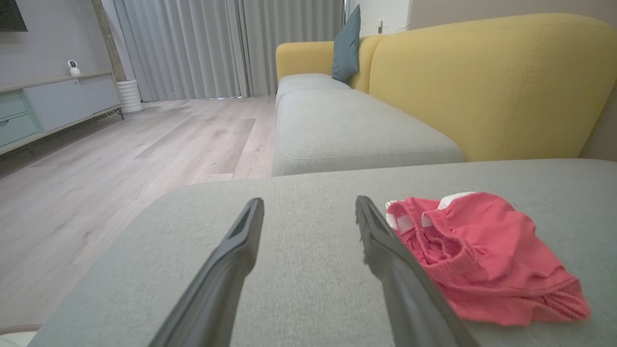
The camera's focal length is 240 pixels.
**Question:** What is the distance between the camera and the teal cushion at (348,46)?
A. 5.6 ft
B. 10.4 ft
C. 19.5 ft
**Answer:** A. 5.6 ft

**Question:** I want to know how far the spot at pixel (218,177) is from the camera.
A. 4.2 ft
B. 2.7 ft
**Answer:** A. 4.2 ft

**Question:** Give me the range from the camera to the yellow backrest at (482,86).
A. 3.7 ft
B. 2.1 ft
C. 6.6 ft
D. 1.2 ft
**Answer:** B. 2.1 ft

**Question:** what depth is the wooden floor at (145,153) at
A. 11.1 ft
B. 5.3 ft
**Answer:** B. 5.3 ft

**Question:** If I'm looking through this camera, how far away is the spot at pixel (337,190)?
A. 1.3 ft
B. 0.7 ft
C. 5.0 ft
D. 2.6 ft
**Answer:** A. 1.3 ft

**Question:** Camera-to-spot at pixel (228,60) range?
A. 6.3 ft
B. 10.8 ft
**Answer:** B. 10.8 ft

**Question:** Of the two, the spot at pixel (212,45) and the spot at pixel (496,242), which is closest to the camera?
A. the spot at pixel (212,45)
B. the spot at pixel (496,242)
**Answer:** B. the spot at pixel (496,242)

